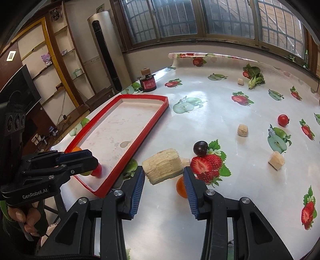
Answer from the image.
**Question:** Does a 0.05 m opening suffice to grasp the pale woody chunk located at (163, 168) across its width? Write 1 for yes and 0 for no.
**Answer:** 1

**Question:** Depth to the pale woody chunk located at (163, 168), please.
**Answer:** 4.5 in

